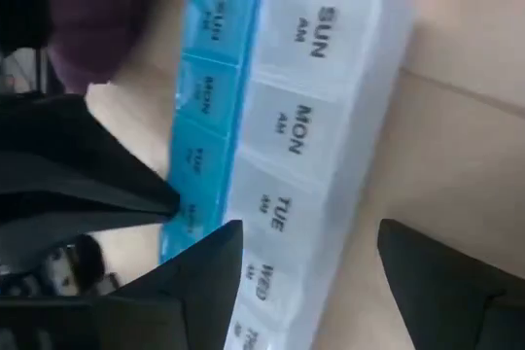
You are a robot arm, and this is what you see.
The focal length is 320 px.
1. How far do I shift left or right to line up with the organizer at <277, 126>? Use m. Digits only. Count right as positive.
-0.012
